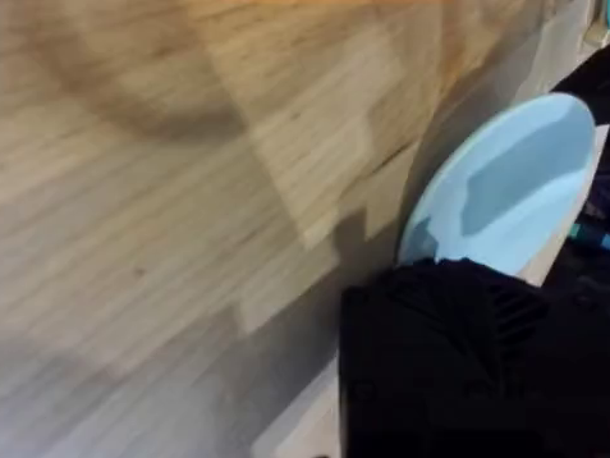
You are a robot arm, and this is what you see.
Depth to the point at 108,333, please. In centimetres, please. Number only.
9.0
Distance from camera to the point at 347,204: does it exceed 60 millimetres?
yes
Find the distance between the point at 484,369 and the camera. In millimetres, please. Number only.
131
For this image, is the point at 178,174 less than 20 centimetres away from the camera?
yes
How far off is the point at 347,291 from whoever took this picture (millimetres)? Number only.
153
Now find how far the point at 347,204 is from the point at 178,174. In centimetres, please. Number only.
6.7
